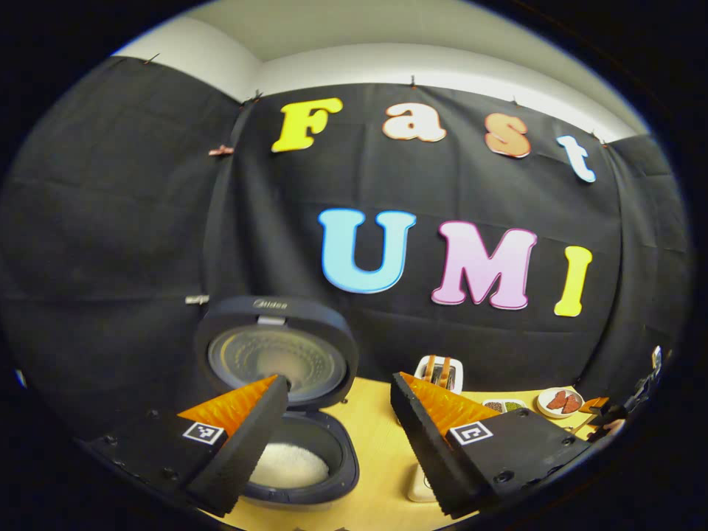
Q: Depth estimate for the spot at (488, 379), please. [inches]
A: 25.3 inches
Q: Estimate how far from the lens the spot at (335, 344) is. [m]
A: 0.281 metres
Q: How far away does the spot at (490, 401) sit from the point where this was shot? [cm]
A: 53.5 centimetres
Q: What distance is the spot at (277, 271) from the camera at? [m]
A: 0.857 metres
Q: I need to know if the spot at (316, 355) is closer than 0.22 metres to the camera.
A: no
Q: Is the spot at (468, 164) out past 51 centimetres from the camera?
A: yes
